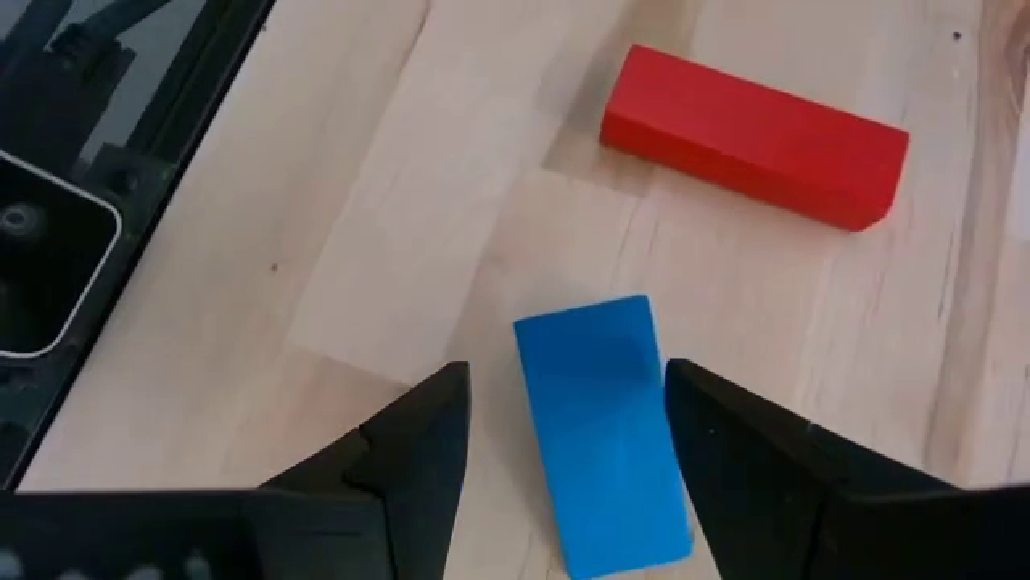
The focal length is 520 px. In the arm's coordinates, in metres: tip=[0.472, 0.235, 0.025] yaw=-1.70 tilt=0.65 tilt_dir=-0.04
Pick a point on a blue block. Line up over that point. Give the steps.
Blue block: pixel (588, 347)
Where the gripper would land: (574, 384)
Error right in the image ≈ 0.004 m
Error up in the image ≈ 0.009 m
Image right, in the arm's axes = (cos(yaw), sin(yaw)) = (cos(-1.70), sin(-1.70)) = (-0.129, -0.992)
Image up, in the arm's axes = (-sin(yaw), cos(yaw)) = (0.992, -0.129)
Move = error right * image right + error up * image up = 0.004 * (-0.129, -0.992) + 0.009 * (0.992, -0.129) = (0.008, -0.005) m
New position = tip + move = (0.472, 0.235) + (0.008, -0.005) = (0.480, 0.230) m
Length of the move = sqrt(0.008^2 + (-0.005)^2) = 0.009 m
Lined up before the move (within 0.02 m)? 0.009 < 0.02, so yes
